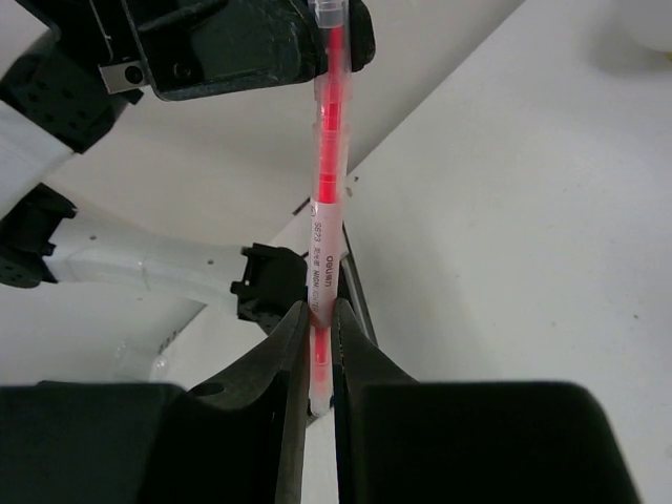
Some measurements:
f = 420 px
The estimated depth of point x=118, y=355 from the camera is eighty-nine centimetres.
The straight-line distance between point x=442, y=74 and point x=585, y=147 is thirty-two centimetres.
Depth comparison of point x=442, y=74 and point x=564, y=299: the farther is point x=442, y=74.
